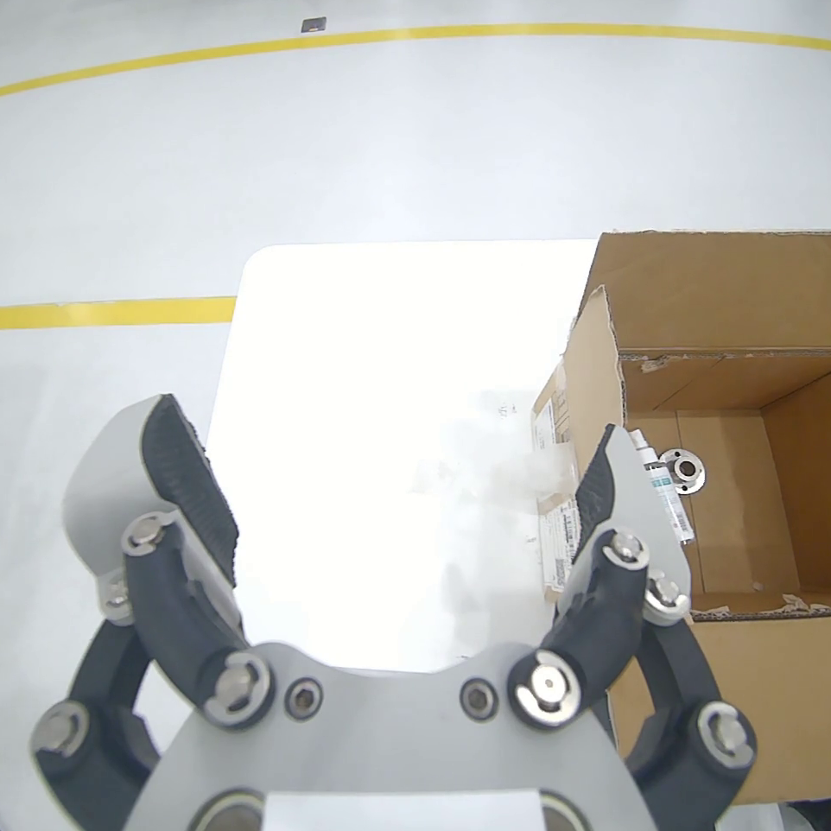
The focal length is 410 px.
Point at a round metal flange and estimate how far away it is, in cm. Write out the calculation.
Position in the image: (686, 469)
Edges: (676, 449), (697, 491)
Size in pixels = sqrt((697 - 676)**2 + (491 - 449)**2) = 47 px
Real size ~ 5.1 cm
Distance from the camera = focal length * real size / size in pixels = 410 * 5.1 / 47 = 44.5 cm
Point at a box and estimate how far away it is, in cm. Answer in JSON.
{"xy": [728, 345], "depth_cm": 37.2}
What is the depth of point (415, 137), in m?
1.548
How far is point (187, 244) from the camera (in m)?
1.471
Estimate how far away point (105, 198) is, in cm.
158.3
